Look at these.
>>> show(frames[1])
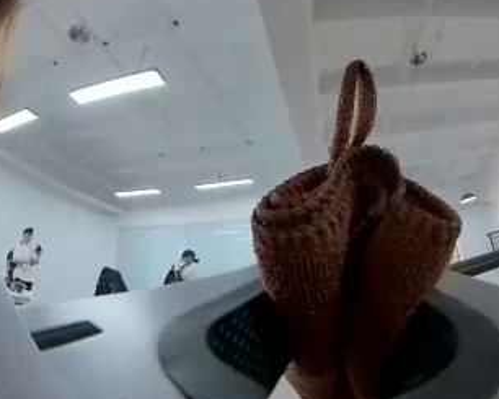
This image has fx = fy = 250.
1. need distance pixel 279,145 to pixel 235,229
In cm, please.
294
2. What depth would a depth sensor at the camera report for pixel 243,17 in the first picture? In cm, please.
251
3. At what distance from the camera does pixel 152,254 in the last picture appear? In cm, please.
766
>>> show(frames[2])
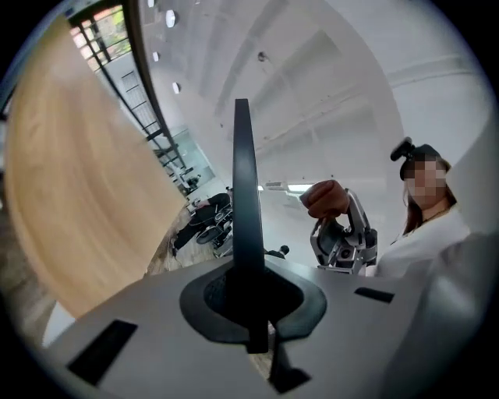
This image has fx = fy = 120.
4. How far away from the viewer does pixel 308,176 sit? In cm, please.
327
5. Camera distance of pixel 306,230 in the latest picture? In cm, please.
369
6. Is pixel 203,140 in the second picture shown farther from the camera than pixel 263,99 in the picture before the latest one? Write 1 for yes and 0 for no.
1
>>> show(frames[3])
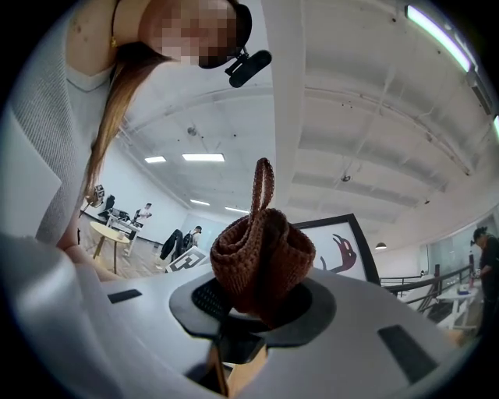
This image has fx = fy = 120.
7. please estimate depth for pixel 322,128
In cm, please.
203
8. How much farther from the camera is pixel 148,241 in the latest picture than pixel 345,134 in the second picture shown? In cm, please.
348
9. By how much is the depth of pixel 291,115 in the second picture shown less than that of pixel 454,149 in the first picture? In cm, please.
261
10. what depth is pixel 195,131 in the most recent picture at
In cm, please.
279
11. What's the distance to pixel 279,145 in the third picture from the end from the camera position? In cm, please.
553
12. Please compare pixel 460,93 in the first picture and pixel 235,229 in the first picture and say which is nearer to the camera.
pixel 460,93 in the first picture
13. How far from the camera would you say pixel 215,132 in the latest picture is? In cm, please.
276
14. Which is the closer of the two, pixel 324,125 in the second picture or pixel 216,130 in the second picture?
pixel 324,125 in the second picture
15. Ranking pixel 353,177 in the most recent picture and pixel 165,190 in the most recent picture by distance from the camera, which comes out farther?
pixel 165,190 in the most recent picture
